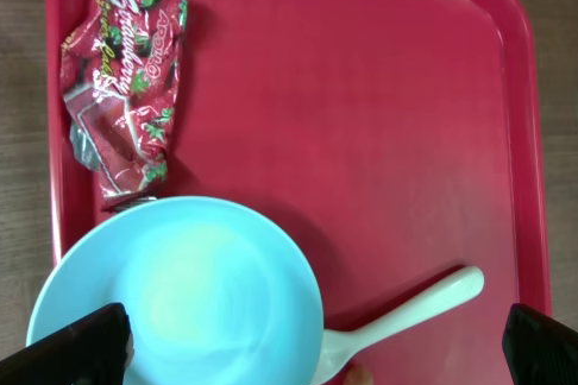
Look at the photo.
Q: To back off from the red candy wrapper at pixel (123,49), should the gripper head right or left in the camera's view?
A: right
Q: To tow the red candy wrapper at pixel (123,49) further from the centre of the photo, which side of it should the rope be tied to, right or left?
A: left
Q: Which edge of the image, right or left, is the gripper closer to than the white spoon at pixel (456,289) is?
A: left
